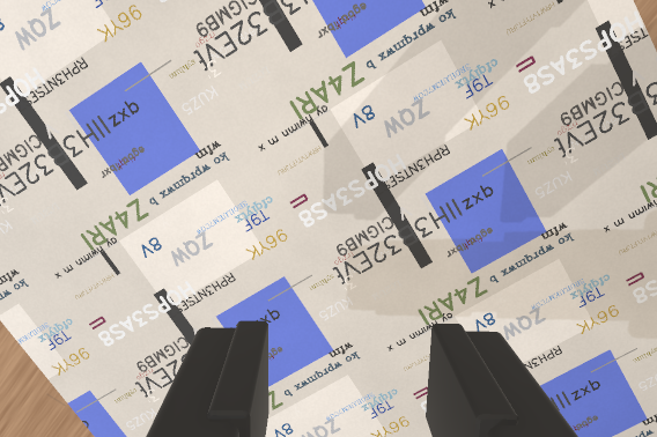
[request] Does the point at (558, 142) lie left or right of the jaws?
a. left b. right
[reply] b
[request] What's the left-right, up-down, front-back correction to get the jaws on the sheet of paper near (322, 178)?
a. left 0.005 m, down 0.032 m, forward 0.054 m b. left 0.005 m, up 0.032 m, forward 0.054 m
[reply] b
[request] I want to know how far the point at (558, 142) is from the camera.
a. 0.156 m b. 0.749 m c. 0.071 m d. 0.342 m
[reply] a
